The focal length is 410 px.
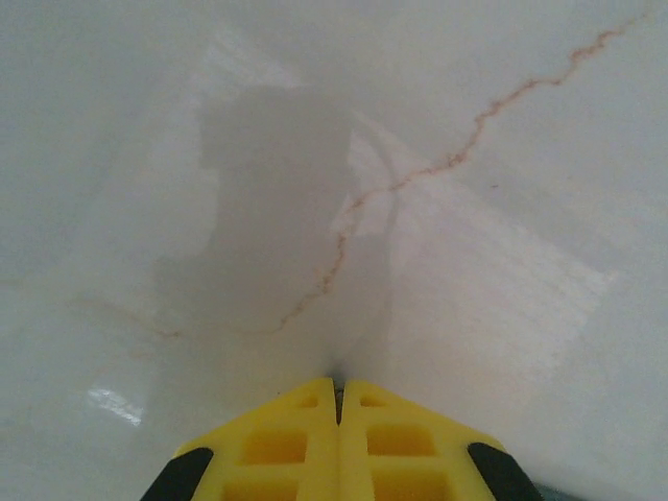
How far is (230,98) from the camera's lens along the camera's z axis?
76 millimetres

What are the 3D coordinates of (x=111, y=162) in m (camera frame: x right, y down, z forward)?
(-0.042, -0.016, 0.076)

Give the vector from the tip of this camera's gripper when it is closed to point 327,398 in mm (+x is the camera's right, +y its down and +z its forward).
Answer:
(-3, -5, -12)

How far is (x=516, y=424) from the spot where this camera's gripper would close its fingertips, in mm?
47

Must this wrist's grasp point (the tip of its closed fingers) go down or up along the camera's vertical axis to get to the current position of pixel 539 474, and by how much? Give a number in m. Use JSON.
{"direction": "down", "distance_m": 0.025}

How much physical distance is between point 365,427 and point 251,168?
2.05 inches

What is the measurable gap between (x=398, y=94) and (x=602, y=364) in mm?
84

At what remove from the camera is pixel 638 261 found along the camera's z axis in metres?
0.10

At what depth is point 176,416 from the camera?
0.09 metres

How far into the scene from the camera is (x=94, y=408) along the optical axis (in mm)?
87

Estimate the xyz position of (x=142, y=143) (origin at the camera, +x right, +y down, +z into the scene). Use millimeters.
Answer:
(-36, -20, 76)

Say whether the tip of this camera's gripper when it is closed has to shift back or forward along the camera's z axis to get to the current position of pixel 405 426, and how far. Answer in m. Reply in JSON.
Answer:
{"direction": "back", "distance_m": 0.022}

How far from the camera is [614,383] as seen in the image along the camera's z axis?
10.5 cm

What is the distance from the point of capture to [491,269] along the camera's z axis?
0.09 meters

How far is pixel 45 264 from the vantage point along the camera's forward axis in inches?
3.11

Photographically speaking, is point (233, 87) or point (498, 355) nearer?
point (233, 87)

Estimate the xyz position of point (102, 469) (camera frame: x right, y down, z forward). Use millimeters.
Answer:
(-52, 49, 91)

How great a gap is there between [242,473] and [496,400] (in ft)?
0.22

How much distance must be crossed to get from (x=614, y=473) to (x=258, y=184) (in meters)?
0.12

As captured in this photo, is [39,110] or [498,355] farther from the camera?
[498,355]

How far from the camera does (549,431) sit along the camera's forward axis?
106mm

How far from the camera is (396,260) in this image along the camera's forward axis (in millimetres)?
88

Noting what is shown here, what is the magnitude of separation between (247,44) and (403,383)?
0.08 m

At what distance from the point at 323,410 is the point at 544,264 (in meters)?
0.06
